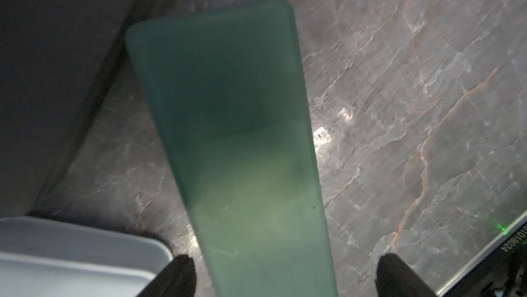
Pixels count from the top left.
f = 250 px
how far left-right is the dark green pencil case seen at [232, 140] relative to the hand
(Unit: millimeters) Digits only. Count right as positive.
-23
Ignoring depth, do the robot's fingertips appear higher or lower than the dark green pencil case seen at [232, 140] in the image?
lower
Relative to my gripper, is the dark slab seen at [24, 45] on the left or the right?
left
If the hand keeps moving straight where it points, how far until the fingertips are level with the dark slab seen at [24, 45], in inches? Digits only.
1.3
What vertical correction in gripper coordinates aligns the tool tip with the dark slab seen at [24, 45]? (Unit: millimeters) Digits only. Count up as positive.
73
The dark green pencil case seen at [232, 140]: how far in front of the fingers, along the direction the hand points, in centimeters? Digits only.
3.6
